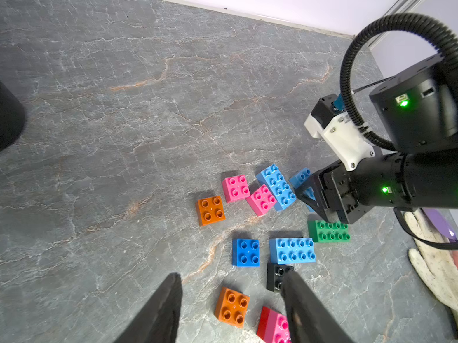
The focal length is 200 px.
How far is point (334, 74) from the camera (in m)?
0.50
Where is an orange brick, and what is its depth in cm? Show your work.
Position in the image: (232, 307)
Edges: (217, 302), (246, 312)
Apparent span = √((246 − 217)² + (312 − 302)²) = 31 px
True span ≈ 3.7 cm
Distance from the camera = focal length × true span / apparent span = 200 × 3.7 / 31 = 23.9 cm
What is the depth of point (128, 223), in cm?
24.0
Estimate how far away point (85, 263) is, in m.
0.21
